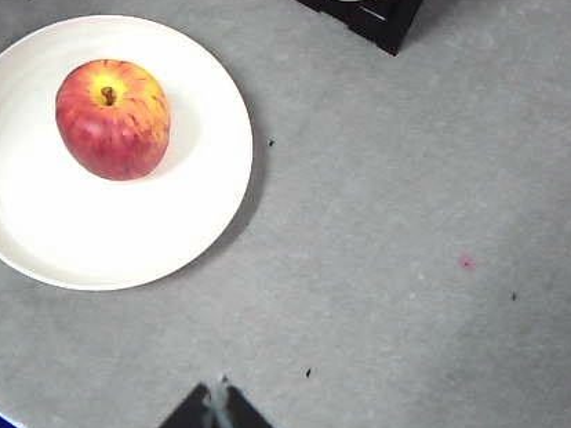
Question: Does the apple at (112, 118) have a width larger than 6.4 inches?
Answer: no

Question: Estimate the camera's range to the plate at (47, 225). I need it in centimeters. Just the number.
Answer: 42.1

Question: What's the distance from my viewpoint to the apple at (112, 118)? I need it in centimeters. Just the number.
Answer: 36.9

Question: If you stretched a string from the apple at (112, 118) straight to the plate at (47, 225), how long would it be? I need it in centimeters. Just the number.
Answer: 9.5

